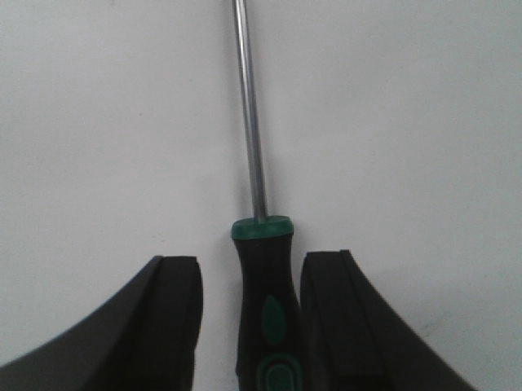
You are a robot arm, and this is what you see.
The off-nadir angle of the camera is 5 deg.
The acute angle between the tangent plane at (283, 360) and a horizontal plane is 4 deg.
